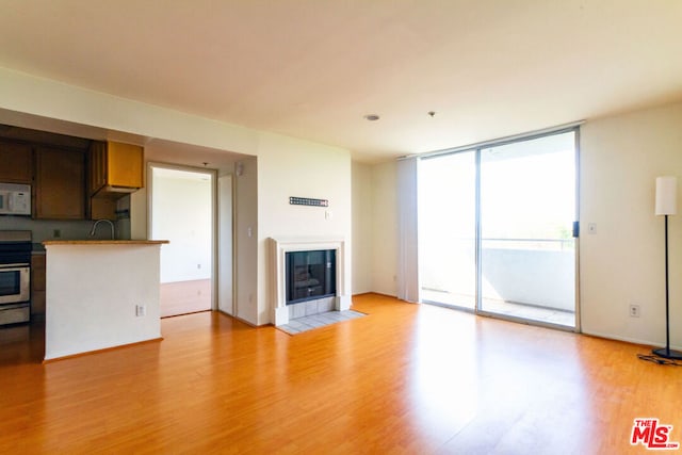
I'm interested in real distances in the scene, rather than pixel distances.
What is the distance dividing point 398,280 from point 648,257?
3.25 metres

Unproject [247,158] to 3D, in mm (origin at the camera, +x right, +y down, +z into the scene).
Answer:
(-1209, -898, 4156)

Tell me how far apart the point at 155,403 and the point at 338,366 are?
1426 millimetres

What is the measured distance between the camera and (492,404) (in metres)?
2.23

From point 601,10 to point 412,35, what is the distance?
103 cm

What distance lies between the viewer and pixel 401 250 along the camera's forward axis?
218 inches

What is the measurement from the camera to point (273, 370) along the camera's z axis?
279 centimetres

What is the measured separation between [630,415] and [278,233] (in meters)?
3.66

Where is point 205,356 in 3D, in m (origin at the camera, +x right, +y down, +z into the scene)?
(-1.31, 1.24, 3.09)

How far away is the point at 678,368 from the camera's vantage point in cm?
279

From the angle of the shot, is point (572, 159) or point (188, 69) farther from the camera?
point (572, 159)

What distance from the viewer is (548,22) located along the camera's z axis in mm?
1915

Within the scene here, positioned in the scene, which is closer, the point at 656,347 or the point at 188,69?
the point at 188,69

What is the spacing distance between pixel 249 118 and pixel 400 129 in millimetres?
1817

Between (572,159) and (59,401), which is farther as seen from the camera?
(572,159)

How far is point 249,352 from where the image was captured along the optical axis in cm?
320

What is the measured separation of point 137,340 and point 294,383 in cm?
202

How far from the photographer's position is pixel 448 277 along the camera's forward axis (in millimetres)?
5684

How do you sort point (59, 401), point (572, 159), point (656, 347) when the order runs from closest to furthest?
1. point (59, 401)
2. point (656, 347)
3. point (572, 159)

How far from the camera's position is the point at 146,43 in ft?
7.01

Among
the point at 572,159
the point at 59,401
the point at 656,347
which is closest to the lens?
the point at 59,401

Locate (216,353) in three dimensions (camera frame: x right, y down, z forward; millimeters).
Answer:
(-1229, 1245, 3172)

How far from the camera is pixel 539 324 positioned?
13.3ft
